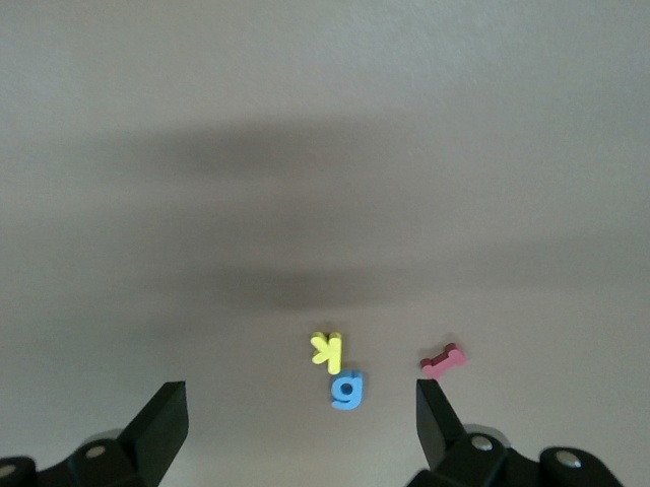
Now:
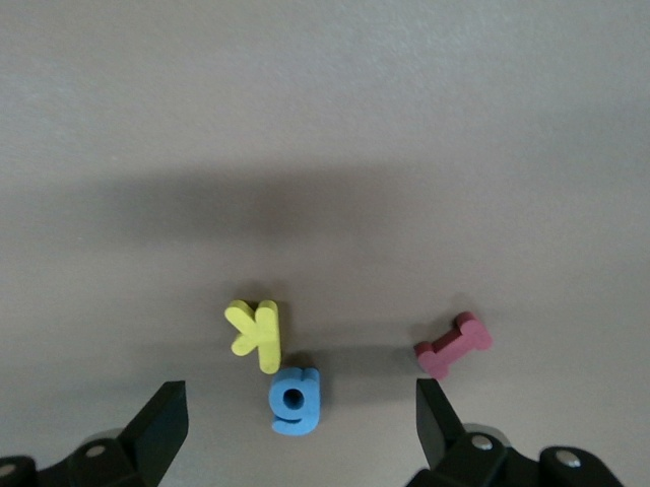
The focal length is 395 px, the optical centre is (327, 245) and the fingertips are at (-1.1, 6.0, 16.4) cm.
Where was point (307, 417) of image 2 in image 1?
[354, 399]
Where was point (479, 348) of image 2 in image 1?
[459, 365]
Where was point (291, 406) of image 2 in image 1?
[344, 393]
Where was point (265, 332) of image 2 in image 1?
[333, 351]
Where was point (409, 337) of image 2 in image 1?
[417, 355]
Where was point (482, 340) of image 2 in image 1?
[461, 360]
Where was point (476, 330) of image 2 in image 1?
[458, 354]
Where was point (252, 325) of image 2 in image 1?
[326, 347]
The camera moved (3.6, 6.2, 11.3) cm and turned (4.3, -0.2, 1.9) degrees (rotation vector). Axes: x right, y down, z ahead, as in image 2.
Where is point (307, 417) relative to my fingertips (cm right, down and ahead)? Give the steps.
In image 1: (354, 399)
Lens distortion: small
With the camera's turn undone = (354, 399) rotated by (-4.3, 0.2, -1.9) degrees = (362, 433)
Shift in x = 362 - 307 = 55 px
Pixels from centre = 362 - 327 = 35 px
Depth = (focal length * move right - pixels from centre * move ahead) / shift = (395 * 3.6 - 35 * 11.3) / 55 = (1422 - 395.5) / 55 = 1026.5 / 55 = 18.7 cm
Right of the camera ≈ -0.9 cm
Down from the camera ≈ 8.3 cm
From the fingertips = (right, down, depth) - fingertips = (-0.9, 8.3, 18.7) - (-1.1, 6.0, 16.4) = (0.2, 2.3, 2.3) cm
Would closing now pinch that exact spot? no
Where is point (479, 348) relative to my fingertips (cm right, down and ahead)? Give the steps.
In image 1: (459, 365)
Lens distortion: small
With the camera's turn undone = (459, 365) rotated by (-4.3, 0.2, -1.9) degrees = (468, 394)
Shift in y = 394 - 348 = 46 px
Pixels from centre = 394 - 245 = 149 px
Depth = (focal length * move down - pixels from centre * move ahead) / shift = (395 * 6.2 - 149 * 11.3) / 46 = (2449 - 1683.7) / 46 = 765.3 / 46 = 16.6 cm
Right of the camera = (x - centre x) * depth / focal length = (479 - 327) * 16.6 / 395 = 6.4 cm
Down from the camera = (y - centre y) * depth / focal length = (348 - 245) * 16.6 / 395 = 4.3 cm
From the fingertips = (right, down, depth) - fingertips = (6.4, 4.3, 16.6) - (-1.1, 6.0, 16.4) = (7.5, -1.7, 0.2) cm
Would closing now pinch that exact spot? no
